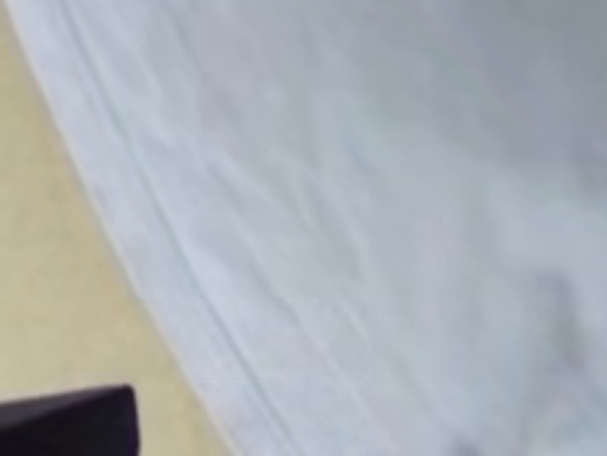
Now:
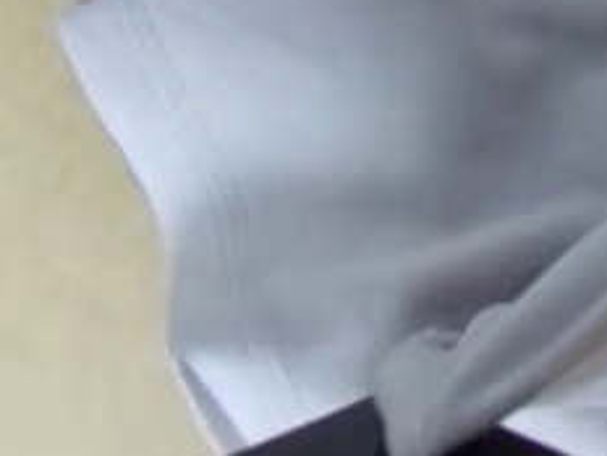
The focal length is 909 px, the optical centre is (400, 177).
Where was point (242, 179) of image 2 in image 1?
out of view
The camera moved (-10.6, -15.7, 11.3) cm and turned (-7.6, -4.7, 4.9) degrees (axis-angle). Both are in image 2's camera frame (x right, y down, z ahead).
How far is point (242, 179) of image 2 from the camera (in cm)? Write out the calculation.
Same point in image 1: out of view, so can't triangulate
Estimated depth ≈ 18.0 cm
